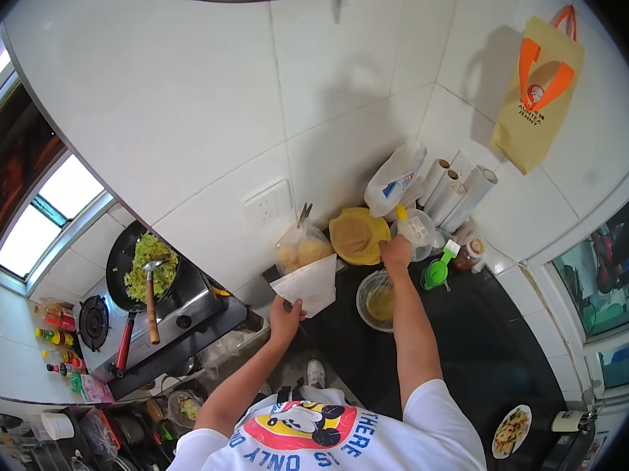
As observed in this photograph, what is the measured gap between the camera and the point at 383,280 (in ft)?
2.02

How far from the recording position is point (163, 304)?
699 mm

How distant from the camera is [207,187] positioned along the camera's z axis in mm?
314

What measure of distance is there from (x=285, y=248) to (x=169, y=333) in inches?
20.93

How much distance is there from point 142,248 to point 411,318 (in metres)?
0.87

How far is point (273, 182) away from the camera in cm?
40.6

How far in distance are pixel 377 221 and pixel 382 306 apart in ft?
0.82

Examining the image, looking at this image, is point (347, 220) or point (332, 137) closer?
point (332, 137)

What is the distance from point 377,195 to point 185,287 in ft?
2.11

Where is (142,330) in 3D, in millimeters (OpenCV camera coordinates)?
(-599, 336, 640)

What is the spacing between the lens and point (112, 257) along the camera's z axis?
25.02 inches

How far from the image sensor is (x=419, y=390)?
26.2 centimetres

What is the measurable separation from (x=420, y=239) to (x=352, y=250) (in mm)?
201

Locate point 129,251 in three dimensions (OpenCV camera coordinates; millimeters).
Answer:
(-638, 52, 653)

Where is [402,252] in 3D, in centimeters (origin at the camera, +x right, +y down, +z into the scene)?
(20.0, 3.7, 52.0)

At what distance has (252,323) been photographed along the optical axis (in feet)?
3.67

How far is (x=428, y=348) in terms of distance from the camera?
346mm

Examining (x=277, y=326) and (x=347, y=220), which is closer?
(x=277, y=326)

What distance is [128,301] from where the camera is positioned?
23.75 inches

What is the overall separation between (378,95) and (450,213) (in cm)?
42.5
